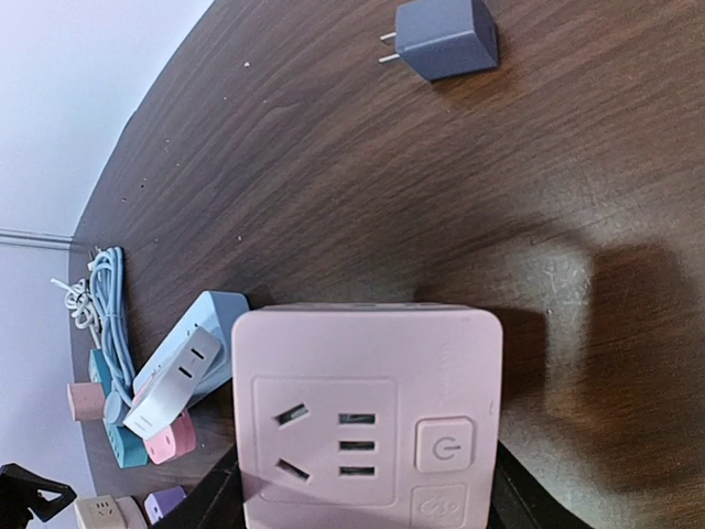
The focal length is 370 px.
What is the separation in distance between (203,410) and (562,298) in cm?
24.8

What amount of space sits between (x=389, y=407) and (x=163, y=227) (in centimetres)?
30.7

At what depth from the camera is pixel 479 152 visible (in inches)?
5.31

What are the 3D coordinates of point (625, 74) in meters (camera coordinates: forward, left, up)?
(0.099, -0.096, 0.067)

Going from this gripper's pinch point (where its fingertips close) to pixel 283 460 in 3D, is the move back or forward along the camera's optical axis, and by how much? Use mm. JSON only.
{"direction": "back", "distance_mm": 18}

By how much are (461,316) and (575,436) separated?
77 mm

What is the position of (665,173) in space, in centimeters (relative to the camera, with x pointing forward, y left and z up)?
(9.1, -10.1, 2.9)

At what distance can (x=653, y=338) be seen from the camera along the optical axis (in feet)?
0.299

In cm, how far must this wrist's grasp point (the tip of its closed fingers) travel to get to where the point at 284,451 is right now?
2.9

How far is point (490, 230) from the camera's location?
13.0 centimetres

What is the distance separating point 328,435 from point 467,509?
0.122ft

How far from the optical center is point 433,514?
0.070 m

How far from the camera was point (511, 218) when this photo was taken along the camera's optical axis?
4.96 inches

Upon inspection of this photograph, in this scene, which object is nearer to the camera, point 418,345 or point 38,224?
point 418,345

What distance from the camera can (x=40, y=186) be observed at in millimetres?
539

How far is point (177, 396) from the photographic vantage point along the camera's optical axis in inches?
5.74

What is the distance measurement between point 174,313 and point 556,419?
0.281 meters

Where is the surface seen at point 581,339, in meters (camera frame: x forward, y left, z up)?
(0.107, -0.074, -0.026)

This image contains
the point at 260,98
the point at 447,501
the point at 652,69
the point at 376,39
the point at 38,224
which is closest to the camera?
the point at 447,501

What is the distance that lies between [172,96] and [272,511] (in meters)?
0.403

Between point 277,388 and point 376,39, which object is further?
point 376,39

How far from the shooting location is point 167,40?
1.216 feet

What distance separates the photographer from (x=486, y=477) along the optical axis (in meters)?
0.070

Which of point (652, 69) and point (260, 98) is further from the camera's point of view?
point (260, 98)

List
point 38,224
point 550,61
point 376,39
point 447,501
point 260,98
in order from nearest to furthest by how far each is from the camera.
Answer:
point 447,501 < point 550,61 < point 376,39 < point 260,98 < point 38,224

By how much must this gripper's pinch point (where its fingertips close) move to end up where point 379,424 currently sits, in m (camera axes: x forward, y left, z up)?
(-0.020, -0.003, 0.021)

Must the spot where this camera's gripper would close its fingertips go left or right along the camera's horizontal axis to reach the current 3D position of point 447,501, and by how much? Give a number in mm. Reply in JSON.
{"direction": "right", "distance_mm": 18}
